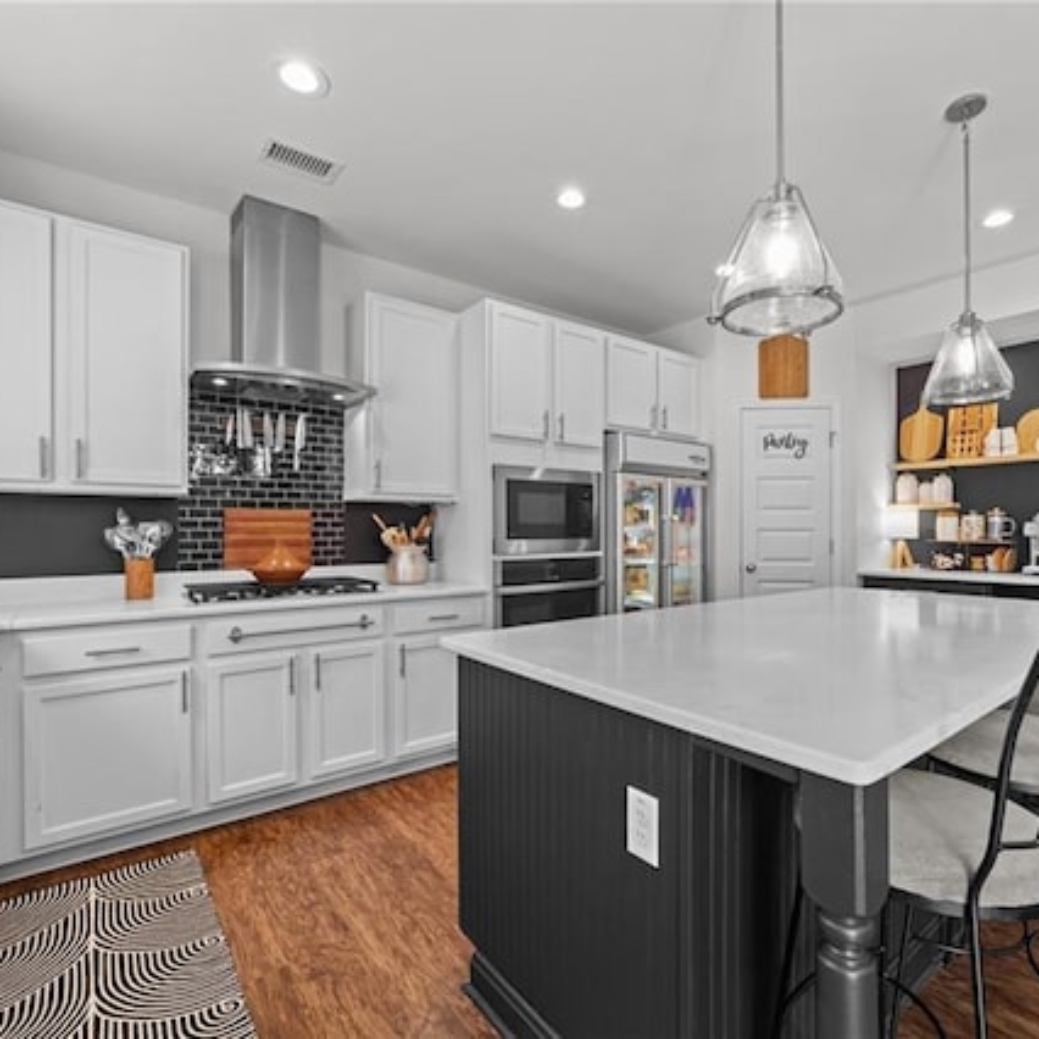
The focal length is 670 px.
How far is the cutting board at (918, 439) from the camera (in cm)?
459.4
